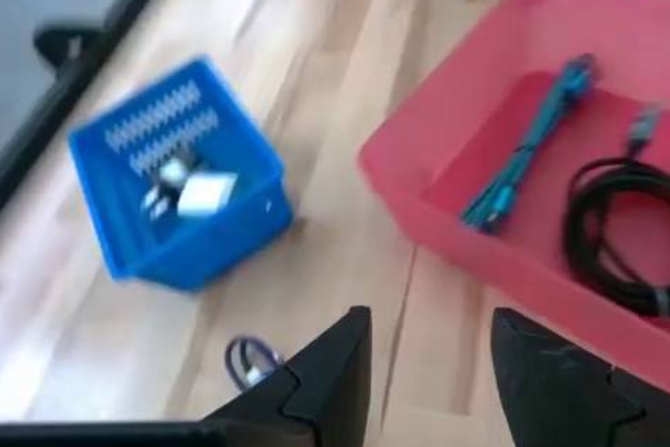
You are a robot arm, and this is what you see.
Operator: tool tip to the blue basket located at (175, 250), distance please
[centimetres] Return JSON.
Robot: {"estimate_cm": 20.2}
